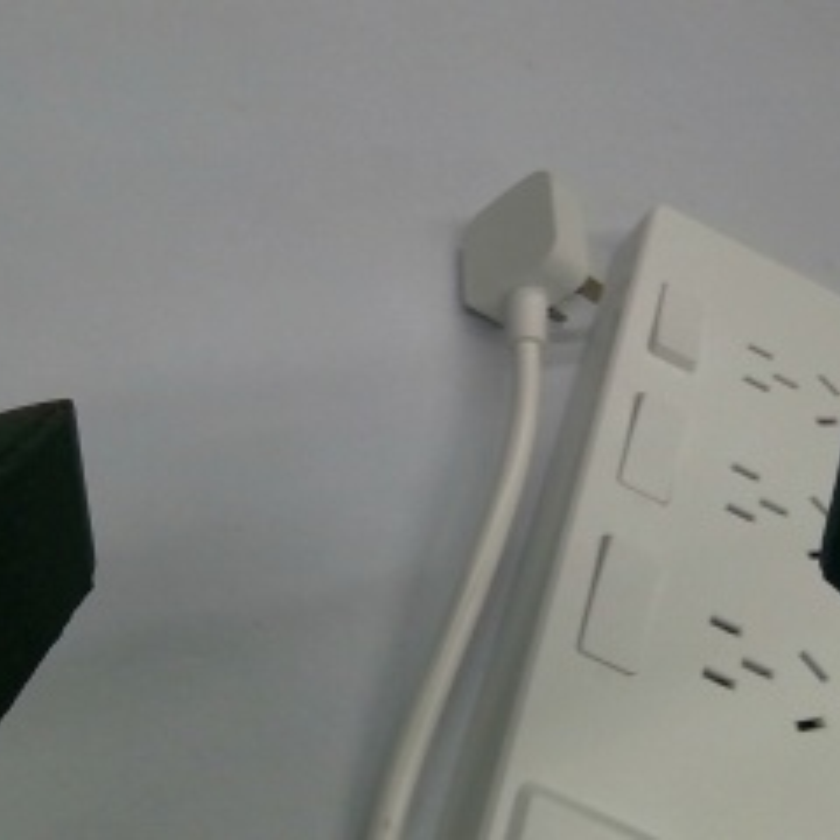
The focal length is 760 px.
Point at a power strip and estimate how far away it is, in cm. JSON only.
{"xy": [680, 708], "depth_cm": 16.1}
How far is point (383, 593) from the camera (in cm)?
18.2
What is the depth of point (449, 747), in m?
0.168
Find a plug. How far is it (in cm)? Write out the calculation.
Pixel: (526, 232)
Endpoints: (462, 268), (587, 234)
Size in pixels = sqrt((587 - 462)^2 + (268 - 234)^2) = 130 px
Actual size: about 3.8 cm
Depth = focal length * actual size / size in pixels = 760 * 3.8 / 130 = 22.2 cm
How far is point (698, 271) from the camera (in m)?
0.232
